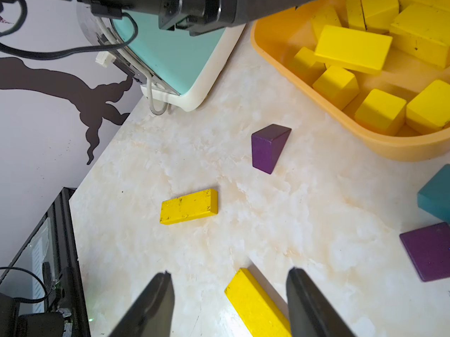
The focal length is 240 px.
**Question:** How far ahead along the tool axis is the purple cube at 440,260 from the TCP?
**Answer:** around 4.8 centimeters

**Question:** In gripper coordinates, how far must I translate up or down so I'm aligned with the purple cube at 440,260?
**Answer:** 4.3 centimeters down

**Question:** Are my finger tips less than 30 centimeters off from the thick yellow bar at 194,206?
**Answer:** yes

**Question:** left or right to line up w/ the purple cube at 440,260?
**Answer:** right

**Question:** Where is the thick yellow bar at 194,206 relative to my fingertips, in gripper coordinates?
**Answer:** 4.8 centimeters to the left, 11.4 centimeters down, 18.5 centimeters forward

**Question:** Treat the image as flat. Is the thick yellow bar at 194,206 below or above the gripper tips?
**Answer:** above

